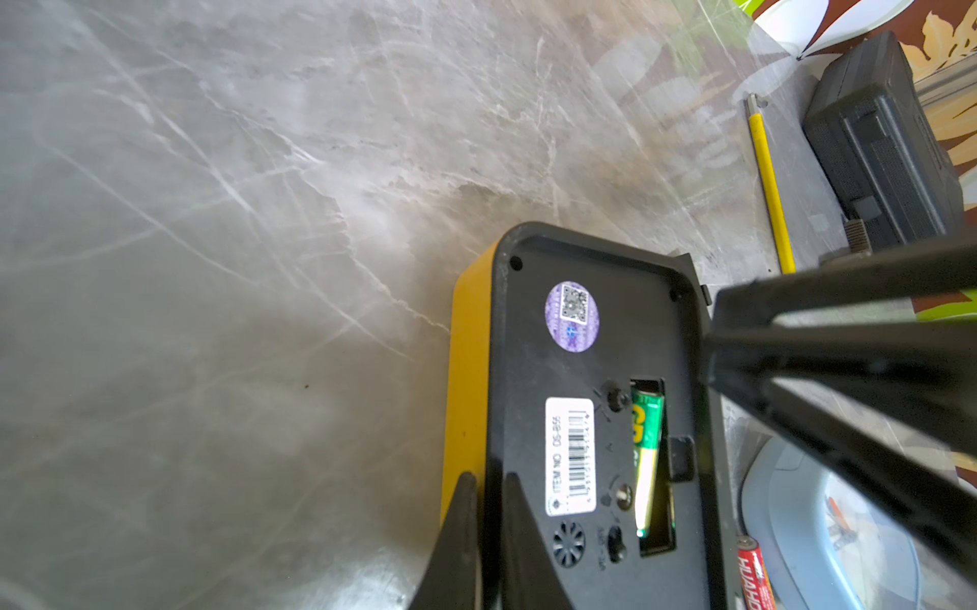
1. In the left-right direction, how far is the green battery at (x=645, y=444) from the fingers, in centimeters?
5.8 cm right
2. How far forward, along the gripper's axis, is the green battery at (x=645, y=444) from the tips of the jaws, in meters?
around 0.027 m
